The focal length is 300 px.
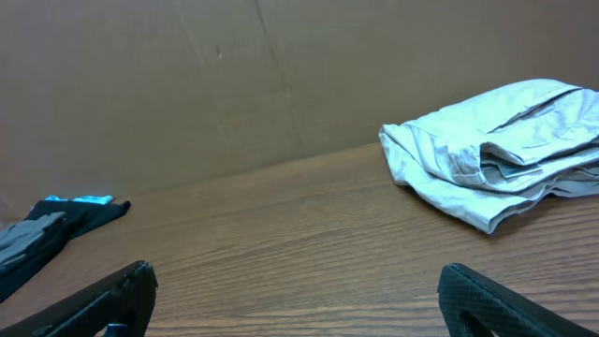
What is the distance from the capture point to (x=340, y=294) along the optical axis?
0.312m

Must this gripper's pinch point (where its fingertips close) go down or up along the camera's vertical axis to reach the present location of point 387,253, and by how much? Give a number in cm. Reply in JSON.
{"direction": "down", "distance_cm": 6.3}

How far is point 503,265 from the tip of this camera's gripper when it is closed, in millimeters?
281

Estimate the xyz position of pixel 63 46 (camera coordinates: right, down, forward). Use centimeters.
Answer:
(-45.9, -23.7, 59.1)

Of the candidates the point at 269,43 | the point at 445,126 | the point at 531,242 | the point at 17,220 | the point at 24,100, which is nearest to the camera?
the point at 531,242

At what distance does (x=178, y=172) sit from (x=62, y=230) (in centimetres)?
25.2

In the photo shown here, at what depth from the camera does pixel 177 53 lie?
579 mm

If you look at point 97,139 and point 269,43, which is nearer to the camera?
point 269,43

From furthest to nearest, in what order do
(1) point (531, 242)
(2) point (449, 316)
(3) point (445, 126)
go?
(3) point (445, 126), (1) point (531, 242), (2) point (449, 316)

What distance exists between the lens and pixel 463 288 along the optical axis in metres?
0.081

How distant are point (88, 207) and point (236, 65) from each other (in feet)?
1.565

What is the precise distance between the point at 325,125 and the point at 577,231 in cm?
41.8

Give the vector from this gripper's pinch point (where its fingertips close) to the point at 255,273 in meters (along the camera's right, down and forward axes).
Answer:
(-0.050, 0.097, 0.280)

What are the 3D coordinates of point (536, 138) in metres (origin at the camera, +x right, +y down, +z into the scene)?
(0.295, -0.036, 0.370)

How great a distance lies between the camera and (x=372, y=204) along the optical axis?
17.06 inches

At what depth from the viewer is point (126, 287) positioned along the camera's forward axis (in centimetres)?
8.0

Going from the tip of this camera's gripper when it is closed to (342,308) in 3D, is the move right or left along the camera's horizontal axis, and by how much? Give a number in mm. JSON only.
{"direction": "right", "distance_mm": 45}

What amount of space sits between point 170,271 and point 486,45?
0.633 metres

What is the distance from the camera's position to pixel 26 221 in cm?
66.9

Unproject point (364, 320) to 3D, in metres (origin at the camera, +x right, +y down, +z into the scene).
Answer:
(0.062, 0.141, 0.278)

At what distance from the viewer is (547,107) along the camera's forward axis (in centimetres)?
41.2

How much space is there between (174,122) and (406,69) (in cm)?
47.9

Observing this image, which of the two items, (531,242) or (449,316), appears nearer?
(449,316)

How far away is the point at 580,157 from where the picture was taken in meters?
0.322

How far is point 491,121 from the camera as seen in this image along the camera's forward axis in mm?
429

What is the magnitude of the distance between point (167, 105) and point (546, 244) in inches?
25.44

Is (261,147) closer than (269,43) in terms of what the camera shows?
No
